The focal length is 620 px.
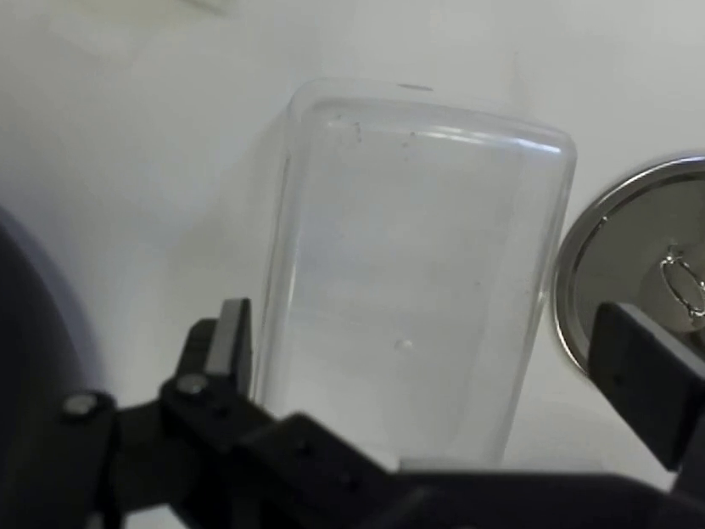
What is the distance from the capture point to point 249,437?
9.5cm

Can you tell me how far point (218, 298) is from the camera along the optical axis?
24.9 cm

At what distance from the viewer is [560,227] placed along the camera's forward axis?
9.71 inches

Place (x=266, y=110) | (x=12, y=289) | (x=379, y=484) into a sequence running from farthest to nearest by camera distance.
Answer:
(x=266, y=110), (x=12, y=289), (x=379, y=484)

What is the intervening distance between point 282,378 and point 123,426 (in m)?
0.153

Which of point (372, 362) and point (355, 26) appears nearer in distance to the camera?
point (355, 26)

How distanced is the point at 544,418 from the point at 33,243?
0.221 meters

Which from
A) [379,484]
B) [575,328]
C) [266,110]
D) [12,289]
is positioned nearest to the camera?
[379,484]

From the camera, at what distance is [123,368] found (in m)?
0.256

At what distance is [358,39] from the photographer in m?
0.224

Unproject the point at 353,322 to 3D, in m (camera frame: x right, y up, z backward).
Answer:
(0.000, -0.023, -0.254)

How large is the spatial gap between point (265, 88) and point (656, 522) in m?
0.189

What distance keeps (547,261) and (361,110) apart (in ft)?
0.306

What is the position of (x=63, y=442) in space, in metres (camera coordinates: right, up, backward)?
(-0.046, -0.028, -0.096)

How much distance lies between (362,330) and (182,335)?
0.243 ft

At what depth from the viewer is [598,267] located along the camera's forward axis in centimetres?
25.1

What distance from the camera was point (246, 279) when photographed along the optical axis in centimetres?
24.7

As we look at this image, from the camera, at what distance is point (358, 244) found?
0.803 feet

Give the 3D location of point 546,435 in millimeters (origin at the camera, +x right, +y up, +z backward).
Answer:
(81, -72, -272)

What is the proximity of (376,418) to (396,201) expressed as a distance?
93mm

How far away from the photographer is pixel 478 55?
0.227 m

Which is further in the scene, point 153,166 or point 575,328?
point 575,328

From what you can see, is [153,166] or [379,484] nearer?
[379,484]
